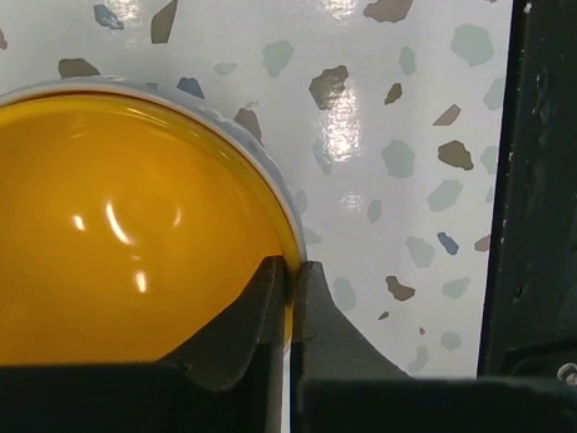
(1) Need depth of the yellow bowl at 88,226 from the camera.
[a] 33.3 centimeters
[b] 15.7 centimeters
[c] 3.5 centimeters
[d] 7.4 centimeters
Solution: b
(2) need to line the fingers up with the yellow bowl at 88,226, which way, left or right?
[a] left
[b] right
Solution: a
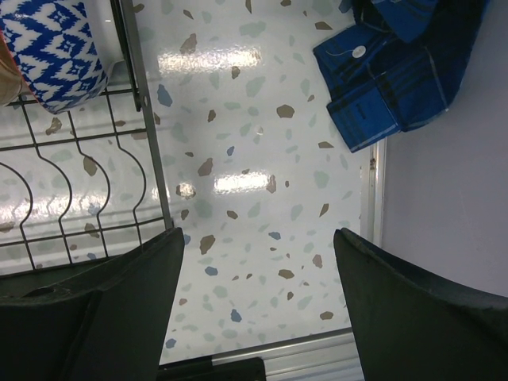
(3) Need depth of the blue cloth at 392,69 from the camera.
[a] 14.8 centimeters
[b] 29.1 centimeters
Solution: b
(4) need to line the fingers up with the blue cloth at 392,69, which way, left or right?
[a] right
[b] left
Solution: a
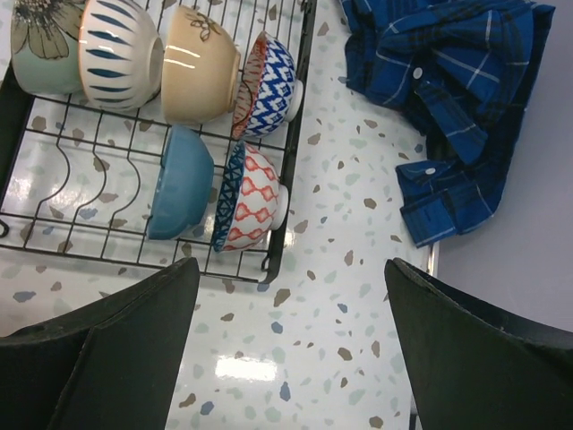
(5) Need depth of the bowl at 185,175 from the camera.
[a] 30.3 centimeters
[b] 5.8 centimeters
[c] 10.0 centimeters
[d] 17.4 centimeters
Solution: a
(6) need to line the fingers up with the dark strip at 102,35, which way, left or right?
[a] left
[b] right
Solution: a
